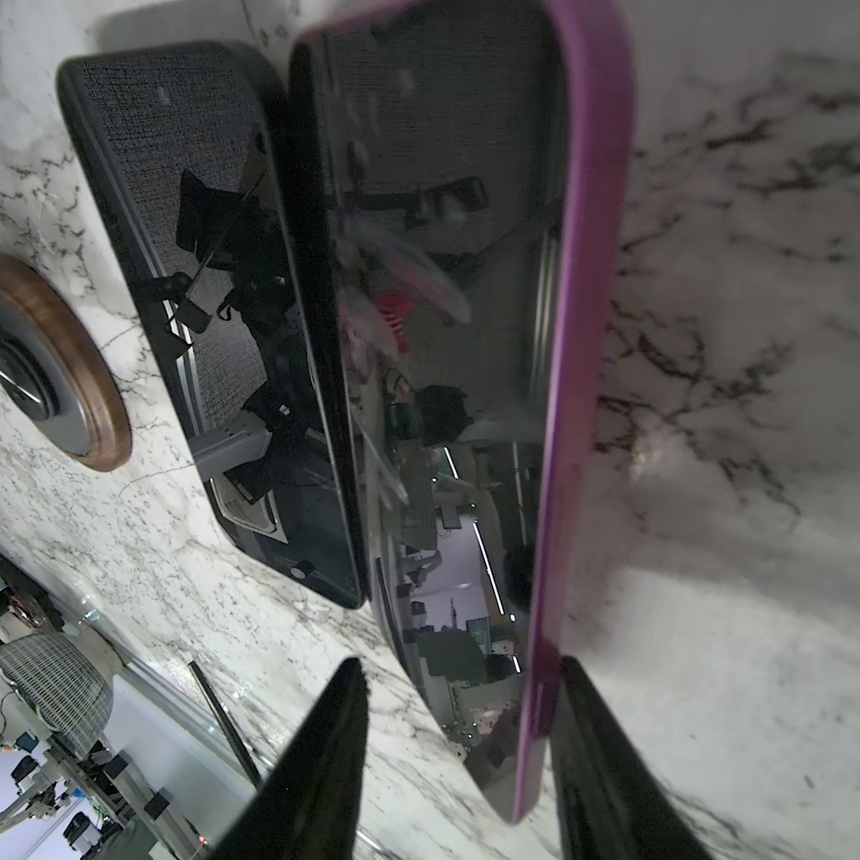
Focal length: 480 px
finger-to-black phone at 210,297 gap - 10.3 centimeters.
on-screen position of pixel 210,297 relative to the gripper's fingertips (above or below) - Above.
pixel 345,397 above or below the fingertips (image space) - Above.
